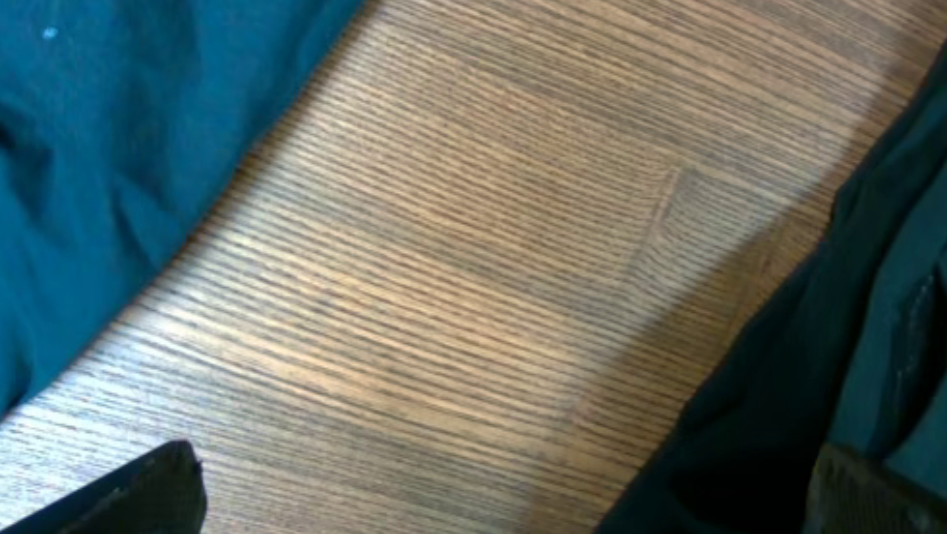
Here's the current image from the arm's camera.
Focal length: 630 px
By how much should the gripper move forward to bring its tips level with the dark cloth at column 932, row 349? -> roughly 8.7 centimeters
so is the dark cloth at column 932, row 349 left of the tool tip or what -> no
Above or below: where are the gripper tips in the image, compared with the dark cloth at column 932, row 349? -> below
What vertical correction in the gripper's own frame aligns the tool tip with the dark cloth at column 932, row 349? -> down: 3.8 centimeters
